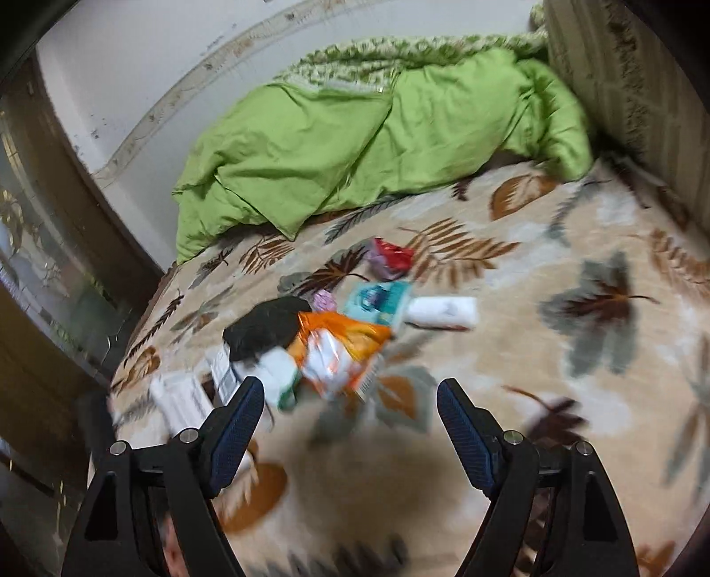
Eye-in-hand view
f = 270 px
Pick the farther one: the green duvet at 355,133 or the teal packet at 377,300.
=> The green duvet
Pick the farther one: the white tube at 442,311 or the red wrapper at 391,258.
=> The red wrapper
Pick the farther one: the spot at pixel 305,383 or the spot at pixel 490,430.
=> The spot at pixel 305,383
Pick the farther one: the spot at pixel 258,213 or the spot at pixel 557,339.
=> The spot at pixel 258,213
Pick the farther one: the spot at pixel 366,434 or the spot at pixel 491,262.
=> The spot at pixel 491,262
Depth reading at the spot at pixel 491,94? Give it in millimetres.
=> 331 mm
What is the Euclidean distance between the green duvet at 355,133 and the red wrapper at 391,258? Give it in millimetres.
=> 304 mm
